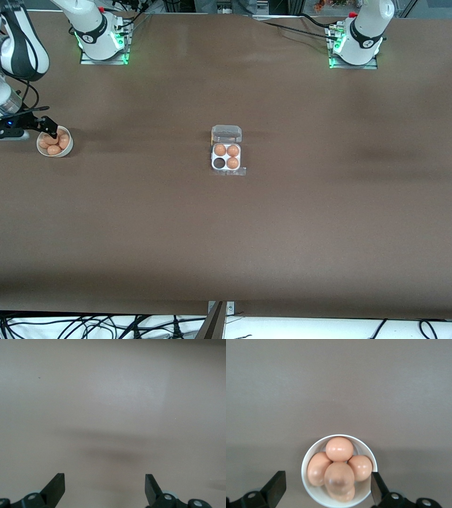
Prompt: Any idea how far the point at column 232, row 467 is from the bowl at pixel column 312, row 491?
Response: 16.4 centimetres

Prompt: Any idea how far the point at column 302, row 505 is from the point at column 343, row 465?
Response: 13.8 centimetres

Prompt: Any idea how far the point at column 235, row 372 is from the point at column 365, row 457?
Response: 27.8 centimetres

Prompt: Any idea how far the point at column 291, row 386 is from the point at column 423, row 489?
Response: 31.3 centimetres

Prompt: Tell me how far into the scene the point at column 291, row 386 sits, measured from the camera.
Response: 26.5 centimetres

